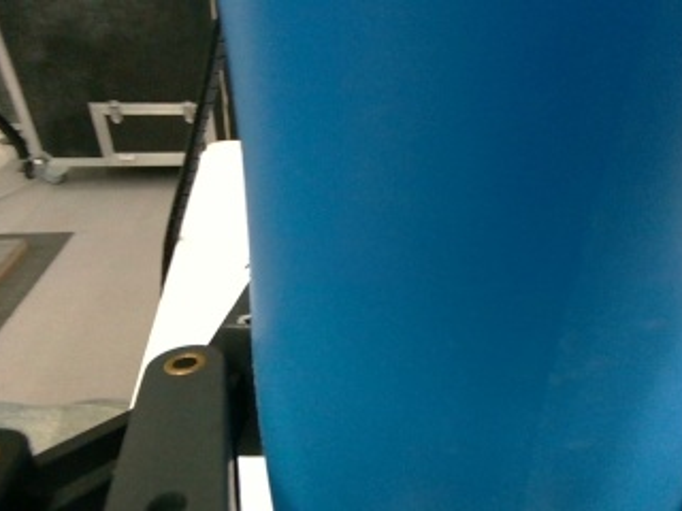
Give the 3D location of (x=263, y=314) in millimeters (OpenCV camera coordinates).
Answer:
(-11, 8, 65)

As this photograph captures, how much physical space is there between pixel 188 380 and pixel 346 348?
0.039 metres

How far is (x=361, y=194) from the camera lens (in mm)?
46

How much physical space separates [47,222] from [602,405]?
2.011 meters

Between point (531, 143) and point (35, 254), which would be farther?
point (35, 254)

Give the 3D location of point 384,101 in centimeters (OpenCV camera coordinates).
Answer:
(0.4, -1.4, 4.1)

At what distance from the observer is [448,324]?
4.9cm

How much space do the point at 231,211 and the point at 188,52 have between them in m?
1.509

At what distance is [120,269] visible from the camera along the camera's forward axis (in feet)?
4.922

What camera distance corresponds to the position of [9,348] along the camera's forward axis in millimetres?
1215

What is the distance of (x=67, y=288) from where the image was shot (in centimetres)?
142.0

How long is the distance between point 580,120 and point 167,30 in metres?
1.919

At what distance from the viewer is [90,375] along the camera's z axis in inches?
44.90

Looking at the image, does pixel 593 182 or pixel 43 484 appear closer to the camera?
pixel 593 182

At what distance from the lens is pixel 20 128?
6.384 ft

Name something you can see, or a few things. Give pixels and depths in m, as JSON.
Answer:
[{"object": "blue bottle", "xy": [486, 237], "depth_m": 0.044}]

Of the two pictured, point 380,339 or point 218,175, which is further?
point 218,175

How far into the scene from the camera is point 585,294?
45 mm
